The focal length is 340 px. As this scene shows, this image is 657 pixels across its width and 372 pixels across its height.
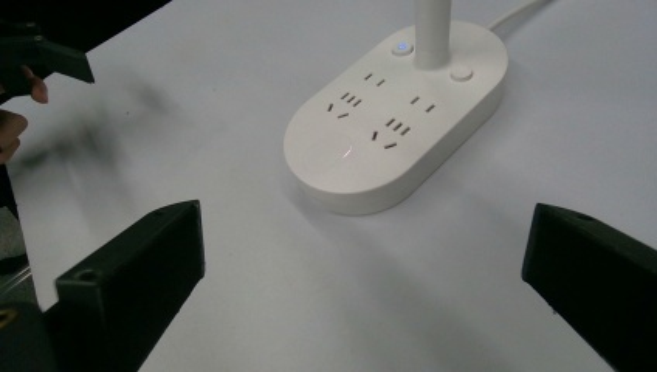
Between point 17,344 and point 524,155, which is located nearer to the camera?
point 17,344

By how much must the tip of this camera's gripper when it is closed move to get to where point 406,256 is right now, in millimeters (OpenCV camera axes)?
(38, 36, 89)

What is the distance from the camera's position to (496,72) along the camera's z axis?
0.221 meters

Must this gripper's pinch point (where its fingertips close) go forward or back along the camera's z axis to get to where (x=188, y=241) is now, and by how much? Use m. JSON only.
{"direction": "back", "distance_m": 0.029}

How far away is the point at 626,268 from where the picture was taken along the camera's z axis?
65 millimetres

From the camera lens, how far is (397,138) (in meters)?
0.212

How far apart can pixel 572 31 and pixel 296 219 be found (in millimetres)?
260

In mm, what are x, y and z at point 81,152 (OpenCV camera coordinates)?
(-252, -34, 342)

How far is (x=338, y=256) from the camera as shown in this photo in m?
0.213

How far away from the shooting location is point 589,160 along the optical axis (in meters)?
0.203

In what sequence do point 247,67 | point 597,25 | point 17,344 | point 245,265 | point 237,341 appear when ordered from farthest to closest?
point 247,67 > point 597,25 > point 245,265 > point 237,341 > point 17,344

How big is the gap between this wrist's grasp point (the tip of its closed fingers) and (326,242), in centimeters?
11.2

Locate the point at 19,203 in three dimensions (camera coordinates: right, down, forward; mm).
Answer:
(-296, 17, 321)

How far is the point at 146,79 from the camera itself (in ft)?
1.263

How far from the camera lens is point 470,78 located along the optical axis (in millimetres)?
224

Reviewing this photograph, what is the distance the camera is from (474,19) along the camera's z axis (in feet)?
0.985

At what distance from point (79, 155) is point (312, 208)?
0.874 ft

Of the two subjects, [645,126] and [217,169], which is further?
[217,169]

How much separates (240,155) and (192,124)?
75 millimetres

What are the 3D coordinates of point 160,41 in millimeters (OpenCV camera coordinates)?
(-214, -185, 427)

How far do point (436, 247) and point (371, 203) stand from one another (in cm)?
4.6

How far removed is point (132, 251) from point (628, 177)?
9.66 inches

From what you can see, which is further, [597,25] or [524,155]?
[597,25]

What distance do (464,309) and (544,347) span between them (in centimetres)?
3.8

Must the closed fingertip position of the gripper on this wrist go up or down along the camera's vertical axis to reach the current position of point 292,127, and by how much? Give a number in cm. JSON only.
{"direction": "up", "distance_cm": 4.8}

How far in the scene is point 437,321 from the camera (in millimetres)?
178

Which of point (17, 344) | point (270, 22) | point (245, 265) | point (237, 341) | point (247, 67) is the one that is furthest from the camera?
point (270, 22)
